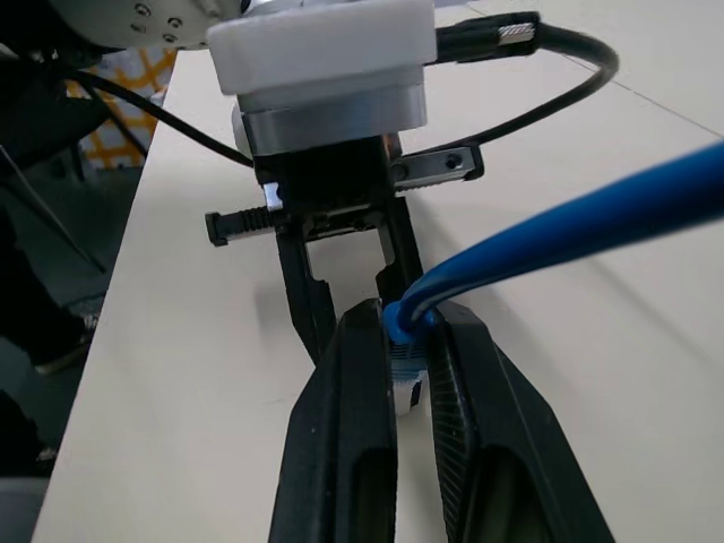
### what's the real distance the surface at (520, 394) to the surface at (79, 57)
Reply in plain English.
Roughly 212 mm.

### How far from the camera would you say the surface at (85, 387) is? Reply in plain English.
Close to 187 mm.

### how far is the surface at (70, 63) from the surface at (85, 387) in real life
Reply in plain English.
I get 137 mm.

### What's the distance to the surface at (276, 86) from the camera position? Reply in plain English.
The camera is 92 mm from the surface at (276, 86).

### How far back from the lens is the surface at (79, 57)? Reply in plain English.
It's 182 mm away.

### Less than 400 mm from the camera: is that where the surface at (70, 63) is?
Yes

